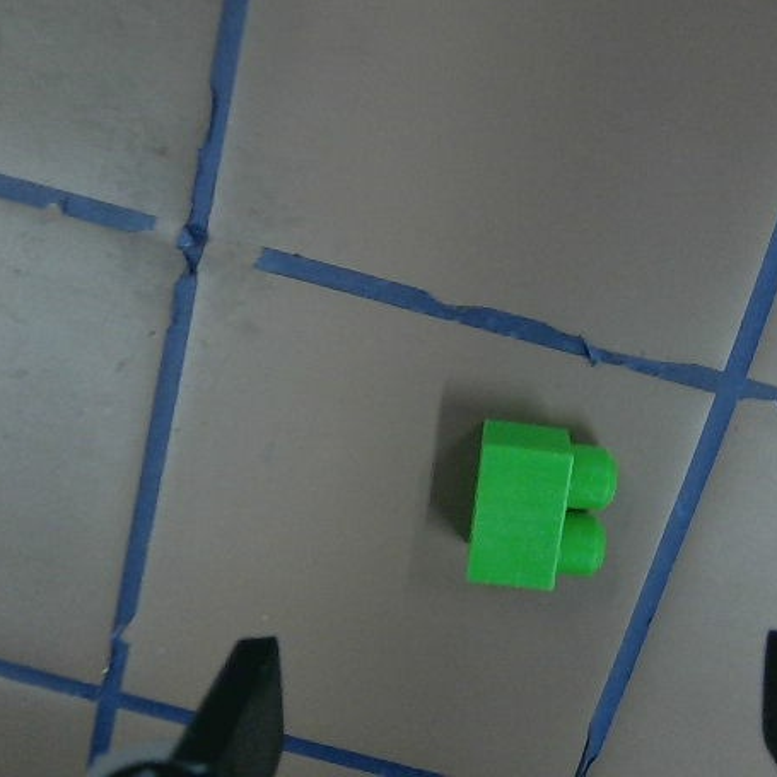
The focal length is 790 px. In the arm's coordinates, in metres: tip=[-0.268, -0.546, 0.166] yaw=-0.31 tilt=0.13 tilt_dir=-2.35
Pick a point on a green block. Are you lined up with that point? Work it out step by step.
Green block: pixel (542, 482)
Where the gripper would land: (511, 403)
Gap right in the image ≈ 0.012 m
Gap up in the image ≈ -0.024 m
Image right, in the arm's axes = (cos(yaw), sin(yaw)) = (cos(-0.31), sin(-0.31)) = (0.952, -0.305)
Image up, in the arm's axes = (-sin(yaw), cos(yaw)) = (0.305, 0.952)
Move = gap right × image right + gap up × image up = 0.012 × (0.952, -0.305) + (-0.024) × (0.305, 0.952) = (0.004, -0.027) m
Goal = tip + move = (-0.268, -0.546) + (0.004, -0.027) = (-0.264, -0.573) m
Distance to move = √(0.004² + (-0.027)²) = 0.027 m
Lined up (within 0.02 m)? 0.027 ≥ 0.02, so no
